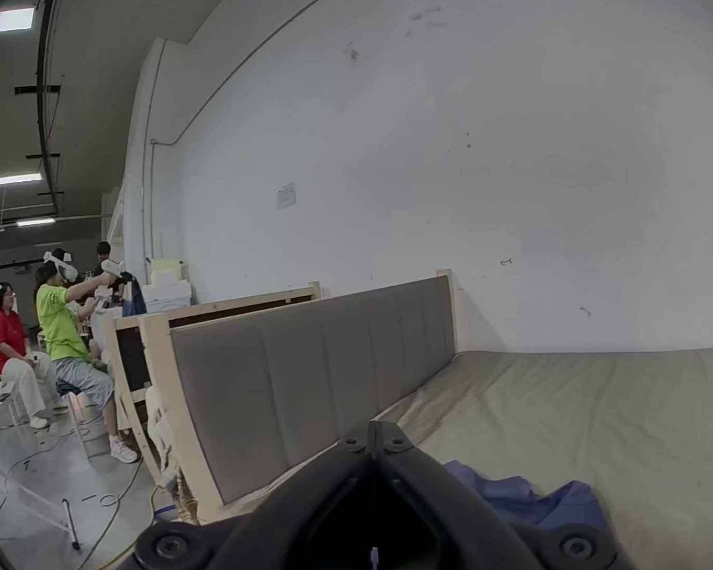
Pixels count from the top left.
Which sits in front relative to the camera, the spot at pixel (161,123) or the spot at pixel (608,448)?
spot at pixel (608,448)
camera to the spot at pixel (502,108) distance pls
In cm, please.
106.4
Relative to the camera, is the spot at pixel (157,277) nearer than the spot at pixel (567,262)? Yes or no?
no
